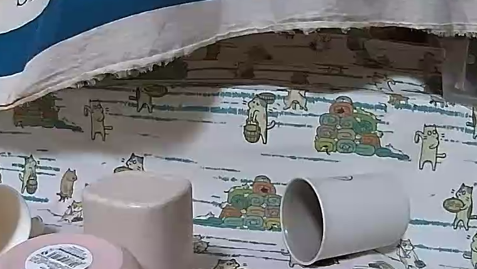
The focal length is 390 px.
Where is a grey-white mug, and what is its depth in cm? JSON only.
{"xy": [342, 218], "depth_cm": 31.7}
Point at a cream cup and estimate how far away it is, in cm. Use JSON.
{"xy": [147, 242], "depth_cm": 22.8}
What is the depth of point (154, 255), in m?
0.232
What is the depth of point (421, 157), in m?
0.387
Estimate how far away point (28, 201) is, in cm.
48.2
